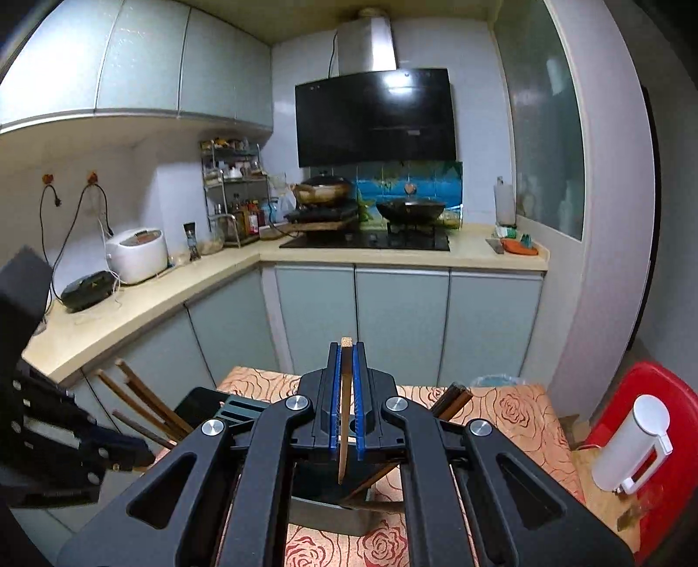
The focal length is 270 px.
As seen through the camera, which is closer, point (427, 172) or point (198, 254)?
point (198, 254)

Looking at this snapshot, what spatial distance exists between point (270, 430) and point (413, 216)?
3.612 feet

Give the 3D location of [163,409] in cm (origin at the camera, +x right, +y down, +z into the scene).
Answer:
(-13.8, 9.3, 15.2)

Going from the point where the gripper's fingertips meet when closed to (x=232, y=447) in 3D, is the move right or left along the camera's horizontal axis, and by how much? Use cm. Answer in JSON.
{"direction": "left", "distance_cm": 3.5}

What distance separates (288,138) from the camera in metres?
1.454

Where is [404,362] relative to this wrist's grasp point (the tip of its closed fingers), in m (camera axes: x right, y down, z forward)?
(0.251, 0.295, 0.993)

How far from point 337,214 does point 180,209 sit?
77.2cm

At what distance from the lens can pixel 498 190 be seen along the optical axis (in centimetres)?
115.6

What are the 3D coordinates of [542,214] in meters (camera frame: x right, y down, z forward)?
(0.791, -0.290, 0.846)

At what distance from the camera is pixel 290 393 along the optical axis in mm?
474

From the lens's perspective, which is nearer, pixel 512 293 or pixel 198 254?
pixel 512 293

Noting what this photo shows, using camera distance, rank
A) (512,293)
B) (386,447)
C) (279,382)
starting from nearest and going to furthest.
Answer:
1. (386,447)
2. (279,382)
3. (512,293)

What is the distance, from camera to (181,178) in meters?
1.062

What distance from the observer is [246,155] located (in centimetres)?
137.2

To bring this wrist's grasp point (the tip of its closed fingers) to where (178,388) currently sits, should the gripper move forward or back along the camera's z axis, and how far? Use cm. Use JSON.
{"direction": "forward", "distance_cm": 59.1}

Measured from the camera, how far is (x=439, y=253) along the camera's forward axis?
955 mm

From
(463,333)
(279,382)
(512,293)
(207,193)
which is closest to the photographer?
(279,382)

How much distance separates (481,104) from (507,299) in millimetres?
1045

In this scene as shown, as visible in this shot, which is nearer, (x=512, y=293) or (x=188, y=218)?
(x=512, y=293)

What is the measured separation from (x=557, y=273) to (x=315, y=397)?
95.4 centimetres

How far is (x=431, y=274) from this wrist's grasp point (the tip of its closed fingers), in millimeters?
879

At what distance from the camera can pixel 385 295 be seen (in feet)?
3.392

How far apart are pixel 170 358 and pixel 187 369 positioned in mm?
86

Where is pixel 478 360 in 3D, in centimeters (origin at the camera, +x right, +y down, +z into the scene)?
(55.9, 31.5, 101.0)

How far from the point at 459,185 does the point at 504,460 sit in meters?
1.468

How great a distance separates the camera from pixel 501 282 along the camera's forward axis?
2.857 feet

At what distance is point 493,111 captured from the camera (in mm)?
1055
